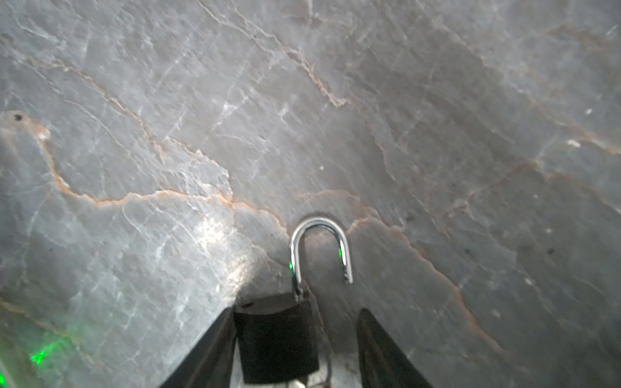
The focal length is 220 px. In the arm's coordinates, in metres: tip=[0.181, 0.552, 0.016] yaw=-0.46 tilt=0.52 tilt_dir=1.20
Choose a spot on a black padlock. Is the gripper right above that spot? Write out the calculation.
Black padlock: pixel (275, 326)
Going straight down, the gripper lands at: (294, 317)
Offset right in the image ≈ -0.006 m
Offset up in the image ≈ 0.004 m
Image right, in the arm's axes = (cos(yaw), sin(yaw)) = (cos(-0.46), sin(-0.46)) = (0.896, -0.444)
Image up, in the arm's axes = (-sin(yaw), cos(yaw)) = (0.444, 0.896)
Move = offset right × image right + offset up × image up = -0.006 × (0.896, -0.444) + 0.004 × (0.444, 0.896) = (-0.004, 0.006) m
Goal = tip + move = (0.181, 0.552) + (-0.004, 0.006) = (0.177, 0.558) m
Distance to move = √((-0.004)² + 0.006²) = 0.007 m
Lined up (within 0.02 m)? 0.007 < 0.02, so yes
